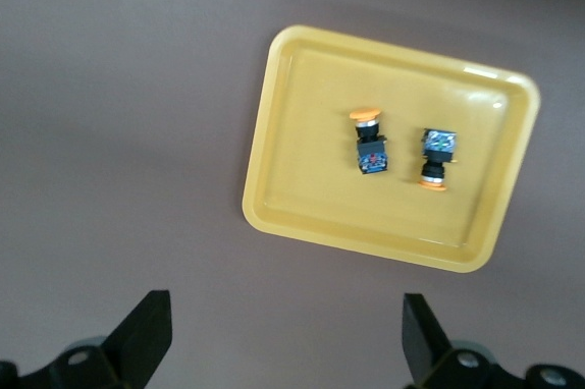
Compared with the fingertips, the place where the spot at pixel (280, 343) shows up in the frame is lower.
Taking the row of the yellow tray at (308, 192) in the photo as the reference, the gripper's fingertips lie below it.
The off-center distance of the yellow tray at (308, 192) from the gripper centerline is 3 millimeters to the right.
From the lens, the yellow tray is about 533 millimeters away.
